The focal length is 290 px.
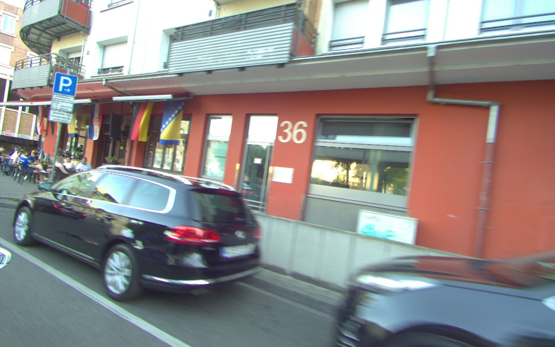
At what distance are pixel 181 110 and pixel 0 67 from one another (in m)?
35.0

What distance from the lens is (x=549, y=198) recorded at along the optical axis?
5062mm

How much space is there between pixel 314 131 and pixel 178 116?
4933 mm

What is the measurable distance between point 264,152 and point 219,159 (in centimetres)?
157

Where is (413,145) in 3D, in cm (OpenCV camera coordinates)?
(301, -76, 635)

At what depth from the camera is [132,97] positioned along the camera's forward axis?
1027 cm

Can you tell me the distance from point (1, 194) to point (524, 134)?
13.0 m

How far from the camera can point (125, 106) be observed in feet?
38.4

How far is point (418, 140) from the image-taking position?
20.3 ft

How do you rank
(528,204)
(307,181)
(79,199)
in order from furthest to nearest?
(307,181) > (528,204) > (79,199)

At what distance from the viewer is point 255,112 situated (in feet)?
27.3

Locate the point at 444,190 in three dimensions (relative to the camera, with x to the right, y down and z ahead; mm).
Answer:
(3407, 188, 5873)

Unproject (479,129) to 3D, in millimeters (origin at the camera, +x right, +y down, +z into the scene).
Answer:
(3989, -981, 5666)

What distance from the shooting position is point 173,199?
3.28 m

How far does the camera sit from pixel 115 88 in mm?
10531

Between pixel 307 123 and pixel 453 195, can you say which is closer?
pixel 453 195

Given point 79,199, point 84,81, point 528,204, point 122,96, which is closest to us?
point 79,199

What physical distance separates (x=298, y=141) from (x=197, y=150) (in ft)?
12.0

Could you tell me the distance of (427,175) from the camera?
6.06 meters

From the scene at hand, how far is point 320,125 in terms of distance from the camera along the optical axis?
7719 millimetres

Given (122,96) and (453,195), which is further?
(122,96)

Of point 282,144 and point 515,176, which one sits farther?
point 282,144

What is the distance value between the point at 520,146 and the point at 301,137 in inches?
178
